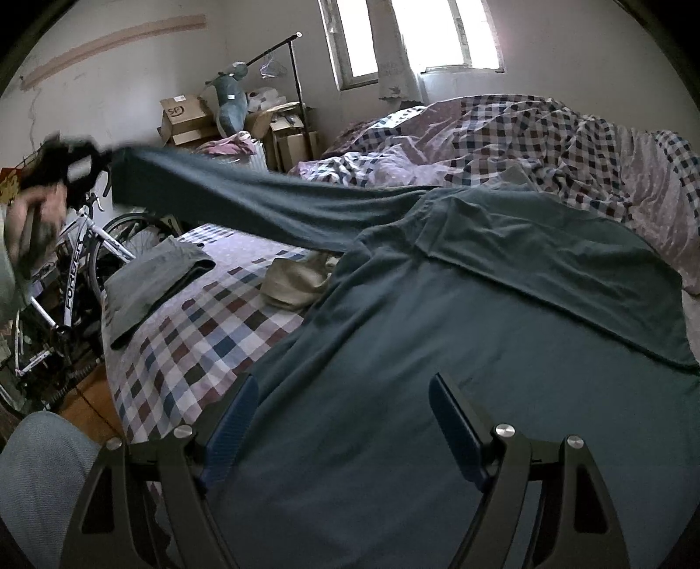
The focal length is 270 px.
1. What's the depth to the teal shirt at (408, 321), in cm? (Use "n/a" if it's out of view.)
~25.0 cm.
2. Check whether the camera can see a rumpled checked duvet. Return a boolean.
True
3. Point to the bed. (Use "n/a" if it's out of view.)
(184, 346)
